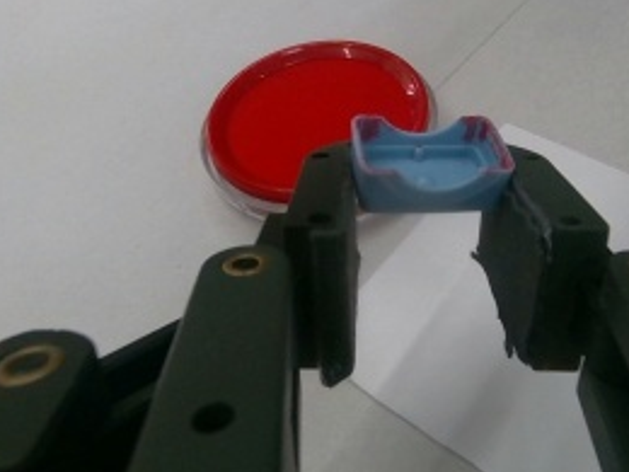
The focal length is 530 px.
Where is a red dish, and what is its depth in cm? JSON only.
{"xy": [286, 107], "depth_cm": 18.3}
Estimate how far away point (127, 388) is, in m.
0.069
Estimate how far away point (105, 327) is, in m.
0.153
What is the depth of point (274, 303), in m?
0.067
